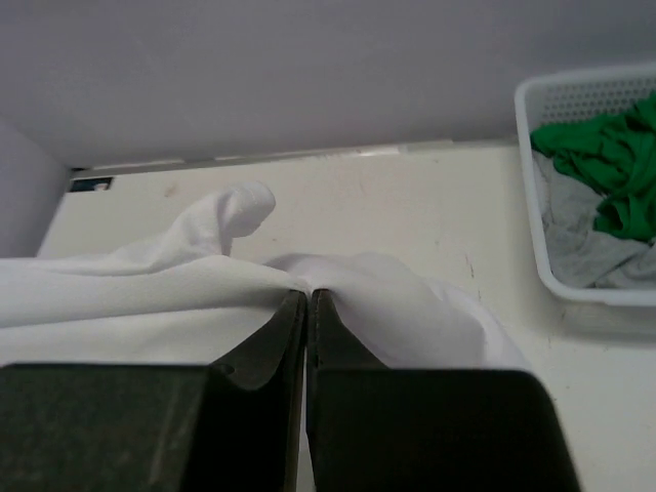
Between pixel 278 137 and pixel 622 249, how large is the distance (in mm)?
570

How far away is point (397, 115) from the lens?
0.68 metres

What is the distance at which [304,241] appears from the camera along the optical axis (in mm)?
664

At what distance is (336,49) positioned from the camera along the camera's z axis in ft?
1.90

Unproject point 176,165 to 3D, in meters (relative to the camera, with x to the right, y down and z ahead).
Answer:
(-0.316, -0.181, 0.834)

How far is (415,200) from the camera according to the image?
0.65 metres

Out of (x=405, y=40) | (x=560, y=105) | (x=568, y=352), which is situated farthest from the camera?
(x=560, y=105)

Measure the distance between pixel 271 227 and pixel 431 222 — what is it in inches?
10.52

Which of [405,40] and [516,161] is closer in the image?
[405,40]

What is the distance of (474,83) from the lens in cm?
60.5

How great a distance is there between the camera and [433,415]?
32mm

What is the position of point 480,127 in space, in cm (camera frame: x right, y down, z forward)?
(25.9, -21.3, 68.2)

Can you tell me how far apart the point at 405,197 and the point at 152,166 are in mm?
541

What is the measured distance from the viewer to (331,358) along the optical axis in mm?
83

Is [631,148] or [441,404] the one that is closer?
[441,404]

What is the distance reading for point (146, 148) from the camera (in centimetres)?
82.1

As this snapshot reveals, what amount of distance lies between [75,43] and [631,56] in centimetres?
80.9
